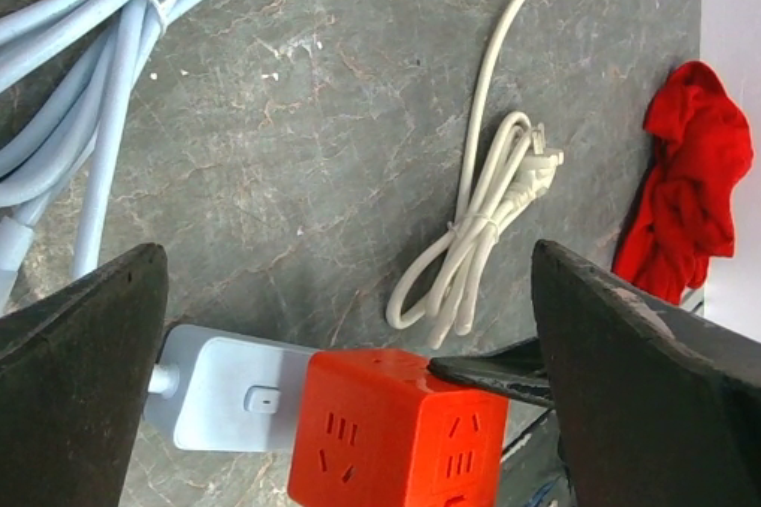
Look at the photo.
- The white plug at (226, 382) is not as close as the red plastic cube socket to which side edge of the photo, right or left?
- Right.
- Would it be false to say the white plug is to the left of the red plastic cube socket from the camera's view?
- No.
